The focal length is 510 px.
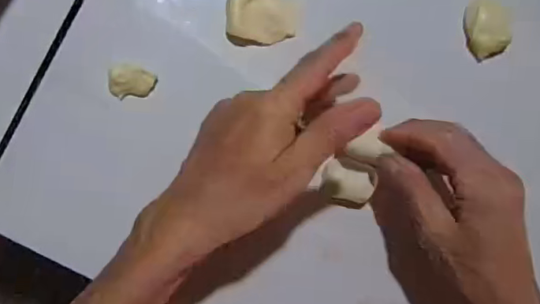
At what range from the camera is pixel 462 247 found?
1.072 ft

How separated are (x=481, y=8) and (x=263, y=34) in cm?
17.2

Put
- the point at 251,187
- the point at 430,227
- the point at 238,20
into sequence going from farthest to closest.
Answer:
the point at 238,20 > the point at 430,227 > the point at 251,187

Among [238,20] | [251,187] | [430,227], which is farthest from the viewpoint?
[238,20]

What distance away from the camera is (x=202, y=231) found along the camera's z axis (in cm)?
28.2

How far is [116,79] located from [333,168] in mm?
178

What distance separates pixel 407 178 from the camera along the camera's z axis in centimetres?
34.8

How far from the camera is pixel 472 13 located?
40.7 cm

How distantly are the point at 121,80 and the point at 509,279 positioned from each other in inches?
11.51

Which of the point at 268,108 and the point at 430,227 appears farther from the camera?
the point at 430,227

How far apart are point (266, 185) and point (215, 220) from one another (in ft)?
0.114

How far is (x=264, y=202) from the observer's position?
0.923 ft

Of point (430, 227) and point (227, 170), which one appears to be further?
point (430, 227)

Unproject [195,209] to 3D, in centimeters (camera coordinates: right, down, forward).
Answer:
(-4.1, 3.2, 28.3)

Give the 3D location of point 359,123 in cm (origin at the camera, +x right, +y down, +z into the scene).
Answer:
(5.0, -1.6, 28.6)

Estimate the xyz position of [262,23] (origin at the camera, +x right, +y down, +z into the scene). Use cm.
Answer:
(-0.5, -9.9, 38.8)

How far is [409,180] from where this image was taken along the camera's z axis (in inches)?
13.68

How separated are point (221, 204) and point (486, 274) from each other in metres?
0.169

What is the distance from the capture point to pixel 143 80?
0.380 meters

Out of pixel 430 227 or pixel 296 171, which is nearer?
pixel 296 171

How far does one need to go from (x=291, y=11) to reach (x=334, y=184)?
0.137 meters

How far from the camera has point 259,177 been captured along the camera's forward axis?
0.280 m

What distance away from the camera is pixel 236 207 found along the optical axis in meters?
0.281
